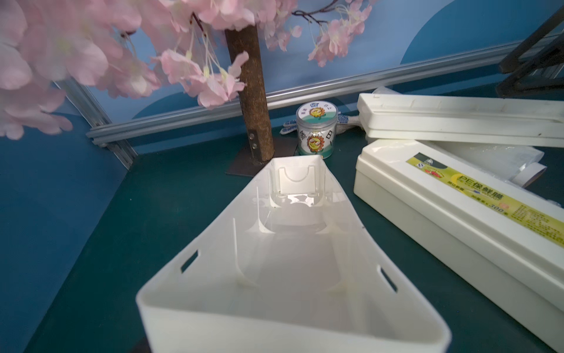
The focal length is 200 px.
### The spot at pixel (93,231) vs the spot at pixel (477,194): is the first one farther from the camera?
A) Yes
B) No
A) Yes

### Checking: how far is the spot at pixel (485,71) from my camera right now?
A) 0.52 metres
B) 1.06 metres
A) 0.52 metres

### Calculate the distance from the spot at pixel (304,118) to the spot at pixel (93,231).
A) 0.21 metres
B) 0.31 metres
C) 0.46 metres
C) 0.46 metres

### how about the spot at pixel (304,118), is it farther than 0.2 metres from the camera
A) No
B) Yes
B) Yes

